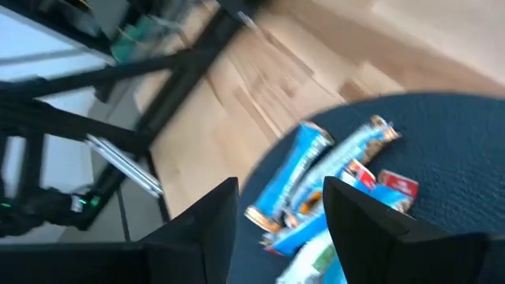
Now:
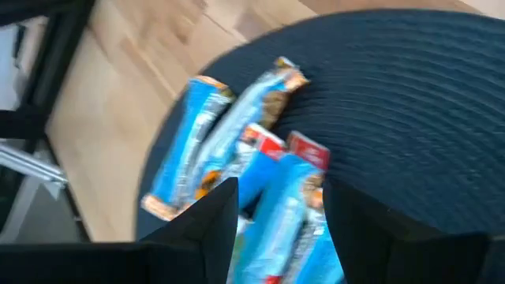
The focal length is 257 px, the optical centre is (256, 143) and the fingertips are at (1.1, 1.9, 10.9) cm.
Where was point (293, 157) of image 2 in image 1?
[385, 187]
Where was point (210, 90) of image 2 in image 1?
[317, 133]
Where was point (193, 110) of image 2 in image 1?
[304, 146]
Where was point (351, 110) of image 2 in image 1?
[434, 159]
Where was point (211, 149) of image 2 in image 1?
[320, 175]
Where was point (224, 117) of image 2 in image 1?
[328, 154]
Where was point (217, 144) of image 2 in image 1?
[324, 172]
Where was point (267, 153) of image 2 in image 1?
[365, 183]
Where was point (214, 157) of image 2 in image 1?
[321, 181]
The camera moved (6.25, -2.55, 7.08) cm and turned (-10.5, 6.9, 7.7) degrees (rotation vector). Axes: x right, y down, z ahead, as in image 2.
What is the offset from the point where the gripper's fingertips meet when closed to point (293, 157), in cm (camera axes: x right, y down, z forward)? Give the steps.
Same point in image 1: (385, 187)
Lens distortion: small
With the camera's turn undone = (385, 187) rotated by (10.5, -6.9, -7.7) degrees = (349, 124)
Shift in x = 349 - 293 = 56 px
Pixels from centre = 349 - 256 = 93 px
Depth = (focal length * move right - pixels from centre * move ahead) / shift = (257 * 6.25 - 93 * 7.08) / 56 = (1606.25 - 658.44) / 56 = 947.81 / 56 = 16.9 cm
Right of the camera = (x - centre x) * depth / focal length = (293 - 256) * 16.9 / 257 = 2.4 cm
Down from the camera = (y - centre y) * depth / focal length = (157 - 143) * 16.9 / 257 = 0.9 cm
From the fingertips = (right, down, depth) - fingertips = (2.4, 0.9, 16.9) - (1.1, 1.9, 10.9) = (1.3, -1.0, 6.0) cm
Would the fingertips close on that exact spot? no
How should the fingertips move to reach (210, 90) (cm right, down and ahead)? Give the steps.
Same point in image 1: (317, 133)
Lens distortion: small
With the camera's turn undone = (317, 133) rotated by (10.5, -6.9, -7.7) degrees = (281, 80)
Shift in x = 281 - 210 = 71 px
Pixels from centre = 281 - 256 = 25 px
Depth = (focal length * move right - pixels from centre * move ahead) / shift = (257 * 6.25 - 25 * 7.08) / 71 = (1606.25 - 177) / 71 = 1429.25 / 71 = 20.1 cm
Right of the camera = (x - centre x) * depth / focal length = (210 - 256) * 20.1 / 257 = -3.6 cm
Down from the camera = (y - centre y) * depth / focal length = (90 - 143) * 20.1 / 257 = -4.1 cm
From the fingertips = (right, down, depth) - fingertips = (-3.6, -4.1, 20.1) - (1.1, 1.9, 10.9) = (-4.7, -6.0, 9.2) cm
Would the fingertips close on that exact spot? no
